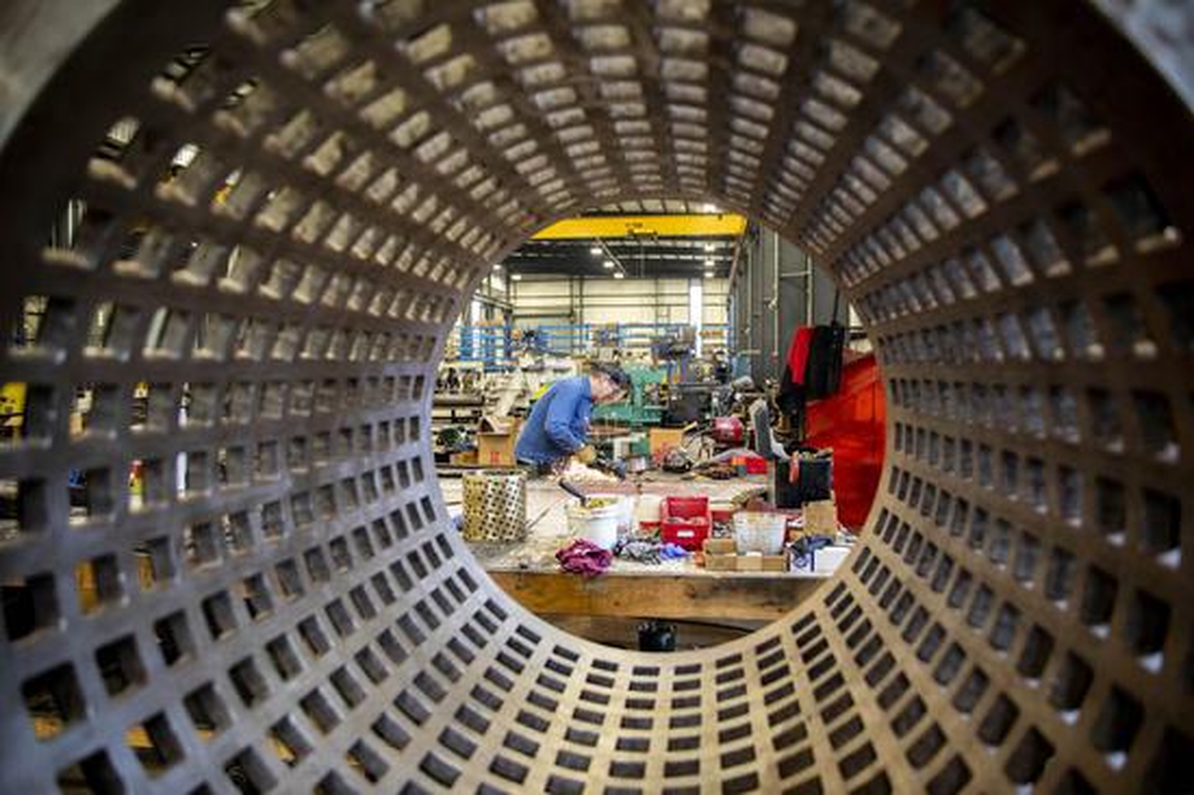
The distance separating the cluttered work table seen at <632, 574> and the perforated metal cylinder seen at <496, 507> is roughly 79 centimeters.
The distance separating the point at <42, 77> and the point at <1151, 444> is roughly 221 centimeters.
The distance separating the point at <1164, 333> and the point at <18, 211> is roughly 217 centimeters.
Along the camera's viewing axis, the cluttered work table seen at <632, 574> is 383 centimeters out.
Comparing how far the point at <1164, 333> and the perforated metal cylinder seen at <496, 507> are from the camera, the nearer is the point at <1164, 333>.
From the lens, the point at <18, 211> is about 177 centimeters away.
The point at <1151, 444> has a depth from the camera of 188 centimeters.
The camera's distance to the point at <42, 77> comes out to 173 centimeters.
